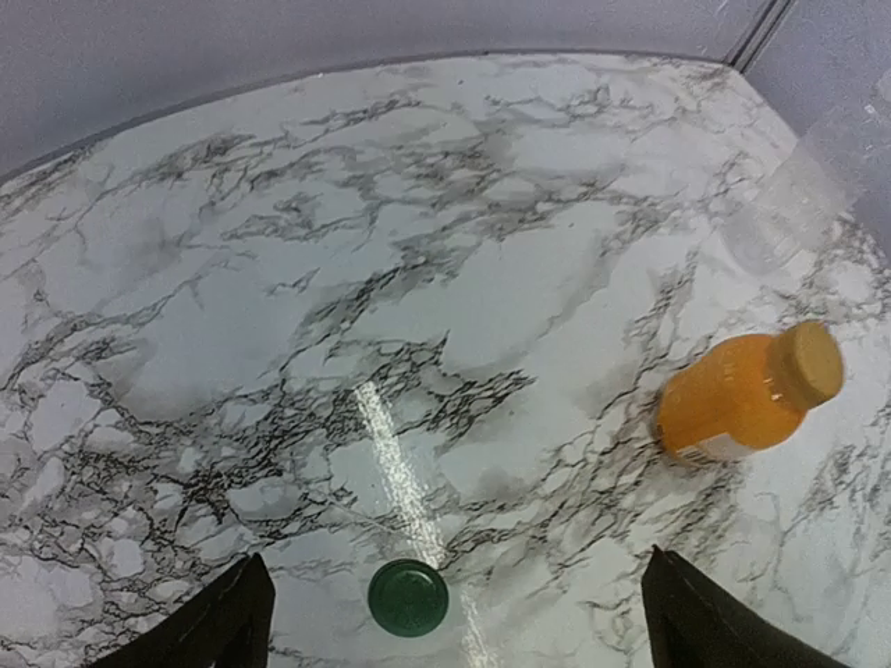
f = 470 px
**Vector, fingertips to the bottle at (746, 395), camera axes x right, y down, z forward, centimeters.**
(14.0, -2.8, 10.3)

